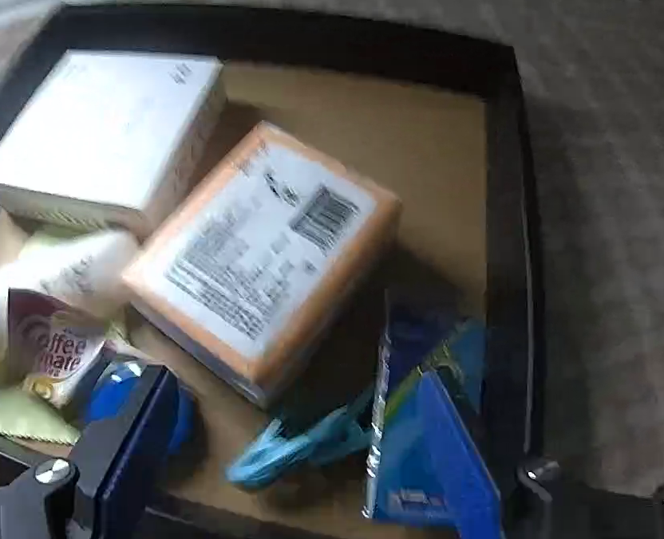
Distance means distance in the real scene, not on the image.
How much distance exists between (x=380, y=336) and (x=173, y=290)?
10.5cm

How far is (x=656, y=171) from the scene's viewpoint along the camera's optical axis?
31.9 centimetres

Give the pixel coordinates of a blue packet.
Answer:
[408,376]

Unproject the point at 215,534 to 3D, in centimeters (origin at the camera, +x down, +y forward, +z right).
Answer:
(9.9, 16.1, -4.1)

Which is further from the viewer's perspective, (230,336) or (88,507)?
(230,336)

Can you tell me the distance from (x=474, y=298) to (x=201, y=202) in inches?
5.93

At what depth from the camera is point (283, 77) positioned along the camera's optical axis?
0.33 metres

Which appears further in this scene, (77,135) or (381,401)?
(77,135)

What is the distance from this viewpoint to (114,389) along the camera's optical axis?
0.697 ft

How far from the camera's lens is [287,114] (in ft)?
1.03

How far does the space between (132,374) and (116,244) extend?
67 mm

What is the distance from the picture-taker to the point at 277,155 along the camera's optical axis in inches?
9.19

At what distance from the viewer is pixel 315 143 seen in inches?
11.96

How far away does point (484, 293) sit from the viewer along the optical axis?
262mm

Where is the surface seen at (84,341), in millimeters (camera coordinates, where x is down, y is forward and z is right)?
(37, 221, -122)

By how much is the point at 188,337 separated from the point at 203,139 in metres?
0.14

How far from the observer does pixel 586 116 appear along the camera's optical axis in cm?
33.9

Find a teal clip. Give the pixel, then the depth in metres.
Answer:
(296, 440), 0.203 metres

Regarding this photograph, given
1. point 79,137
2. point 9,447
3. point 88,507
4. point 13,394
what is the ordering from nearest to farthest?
point 88,507, point 9,447, point 13,394, point 79,137
